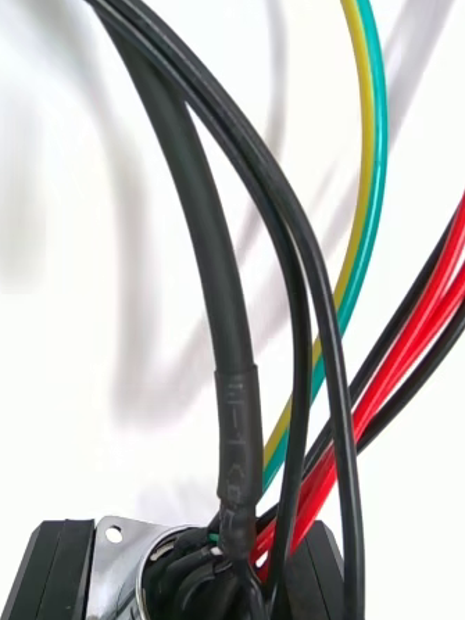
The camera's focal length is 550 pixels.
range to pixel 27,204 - 10.7 cm
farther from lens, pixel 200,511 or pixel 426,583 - Pixel 426,583
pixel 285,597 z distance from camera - 8.8 cm
